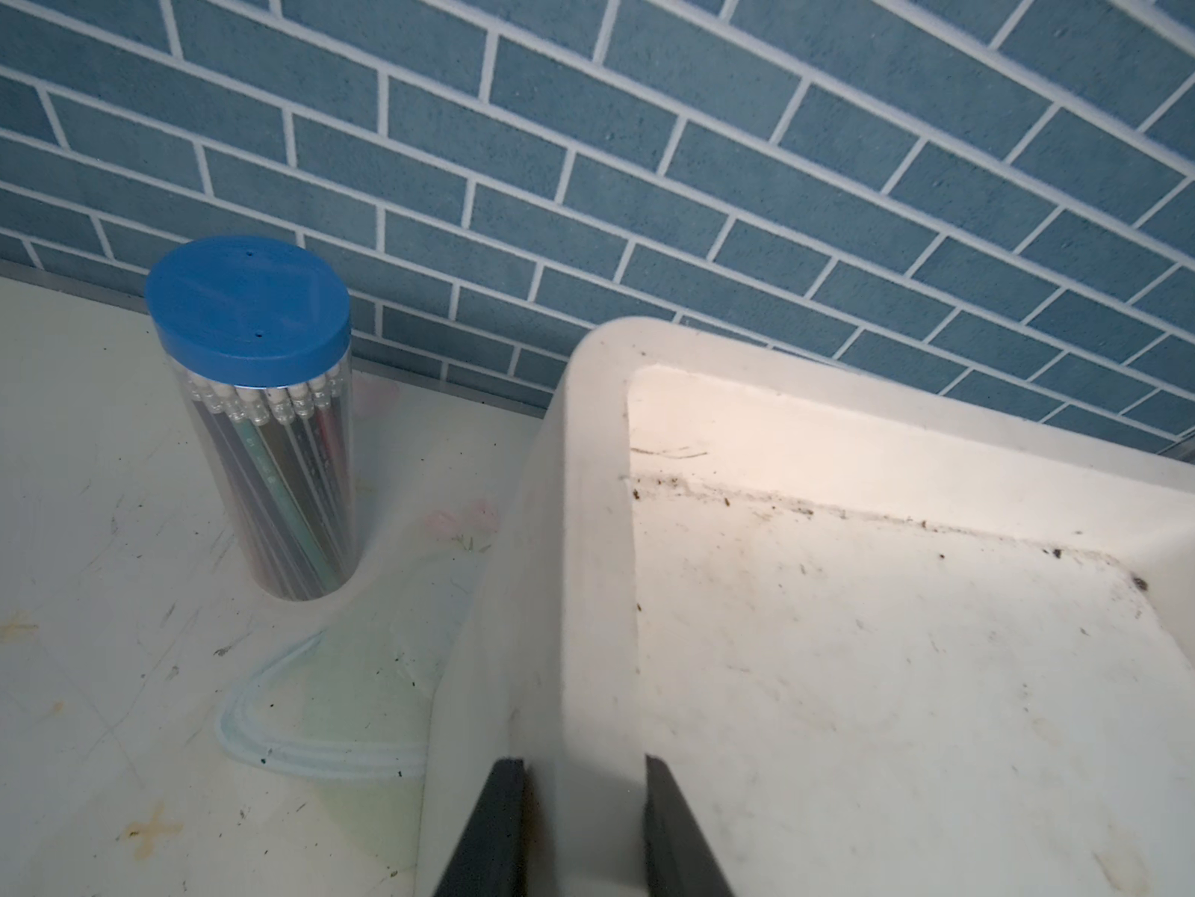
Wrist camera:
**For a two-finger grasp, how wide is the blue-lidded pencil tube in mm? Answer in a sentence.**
I'd estimate 67 mm.

